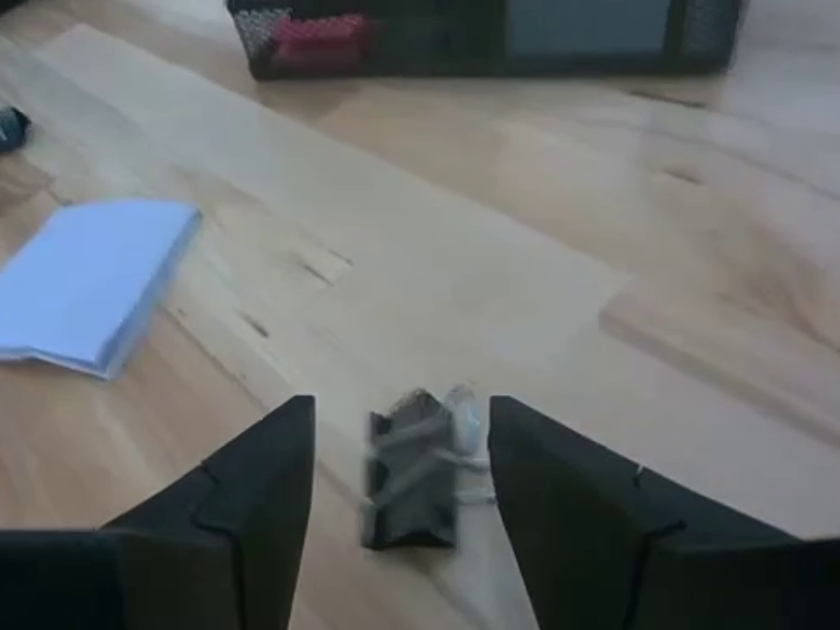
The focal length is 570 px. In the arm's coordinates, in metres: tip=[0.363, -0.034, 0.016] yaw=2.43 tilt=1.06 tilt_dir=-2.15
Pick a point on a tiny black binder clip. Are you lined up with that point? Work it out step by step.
Tiny black binder clip: at (408, 471)
Going straight down, the gripper lands at: (418, 463)
Gap right in the picture ≈ -0.002 m
Gap up in the picture ≈ -0.001 m
Picture right, in the arm's axes = (cos(yaw), sin(yaw)) = (cos(2.43), sin(2.43)) = (-0.757, 0.653)
Picture up, in the arm's axes = (-sin(yaw), cos(yaw)) = (-0.653, -0.757)
Move = gap right * picture right + gap up * picture up = -0.002 * (-0.757, 0.653) + (-0.001) * (-0.653, -0.757) = (0.002, -0.001) m
New position = tip + move = (0.363, -0.034) + (0.002, -0.001) = (0.365, -0.035) m
Length of the move = sqrt(0.002^2 + (-0.001)^2) = 0.002 m
Lined up (within 0.02 m)? 0.002 < 0.02, so yes
